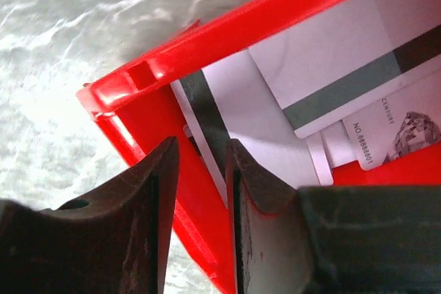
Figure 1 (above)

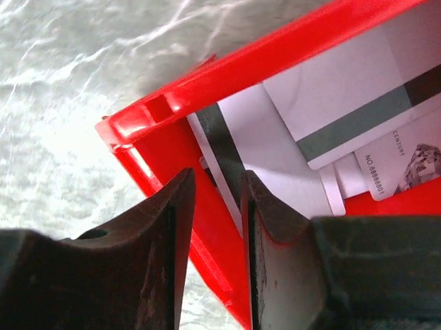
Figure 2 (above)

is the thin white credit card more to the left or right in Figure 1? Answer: right
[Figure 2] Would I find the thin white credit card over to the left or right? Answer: right
